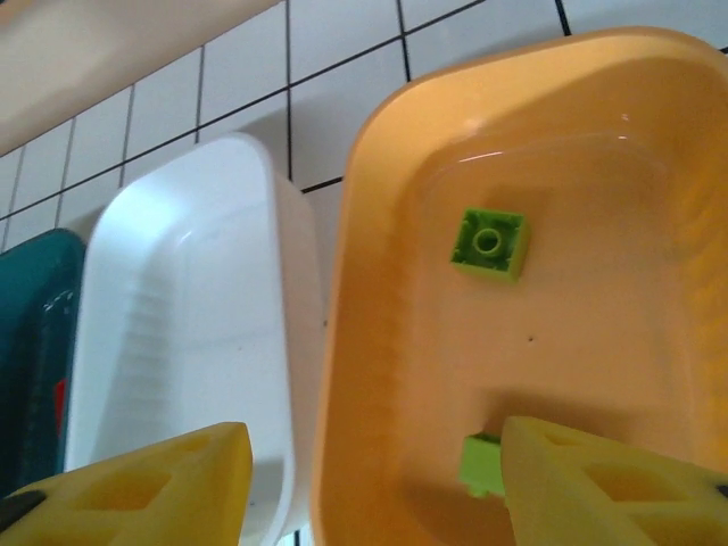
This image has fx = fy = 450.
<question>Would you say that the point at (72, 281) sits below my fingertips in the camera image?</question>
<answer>No.</answer>
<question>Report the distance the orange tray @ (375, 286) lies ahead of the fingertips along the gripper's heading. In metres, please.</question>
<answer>0.144 metres from the fingertips.</answer>
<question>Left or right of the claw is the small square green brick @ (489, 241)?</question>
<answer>Right!</answer>
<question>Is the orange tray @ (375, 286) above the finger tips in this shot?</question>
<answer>Yes.</answer>
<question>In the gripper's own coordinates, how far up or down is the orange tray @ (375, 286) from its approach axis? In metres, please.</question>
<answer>Move 0.038 metres down.</answer>
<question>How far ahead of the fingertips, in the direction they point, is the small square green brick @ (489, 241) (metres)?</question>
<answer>Roughly 0.148 metres.</answer>
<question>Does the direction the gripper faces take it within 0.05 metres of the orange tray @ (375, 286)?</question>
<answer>yes</answer>
